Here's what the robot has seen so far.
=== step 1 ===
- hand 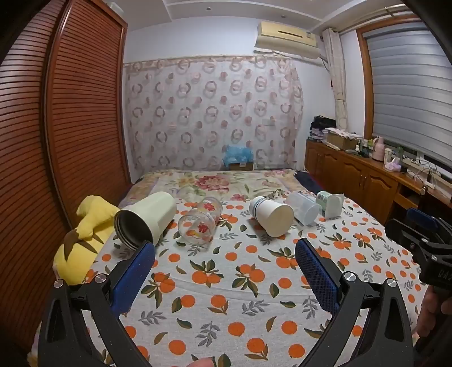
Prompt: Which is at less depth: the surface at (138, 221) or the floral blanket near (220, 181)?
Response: surface at (138, 221)

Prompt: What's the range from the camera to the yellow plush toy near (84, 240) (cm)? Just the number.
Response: 40.0

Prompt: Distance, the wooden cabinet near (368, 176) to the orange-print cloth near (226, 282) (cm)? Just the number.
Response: 156.7

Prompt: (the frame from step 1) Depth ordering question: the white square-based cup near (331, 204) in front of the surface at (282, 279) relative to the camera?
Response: No

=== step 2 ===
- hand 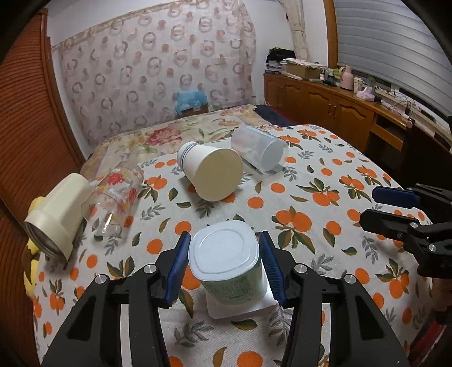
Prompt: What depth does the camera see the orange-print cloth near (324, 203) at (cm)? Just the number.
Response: 20.7

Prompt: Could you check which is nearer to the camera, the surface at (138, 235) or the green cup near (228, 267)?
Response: green cup near (228, 267)

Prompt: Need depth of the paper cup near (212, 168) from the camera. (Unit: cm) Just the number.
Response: 20.0

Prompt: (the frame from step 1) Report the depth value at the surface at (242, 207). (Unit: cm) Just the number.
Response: 44.9

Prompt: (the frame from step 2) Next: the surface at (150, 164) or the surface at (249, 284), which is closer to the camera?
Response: surface at (249, 284)

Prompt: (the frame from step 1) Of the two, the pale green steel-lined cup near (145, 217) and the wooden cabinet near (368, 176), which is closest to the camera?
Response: pale green steel-lined cup

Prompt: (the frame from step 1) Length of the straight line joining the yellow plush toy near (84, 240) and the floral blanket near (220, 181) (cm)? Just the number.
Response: 109.2

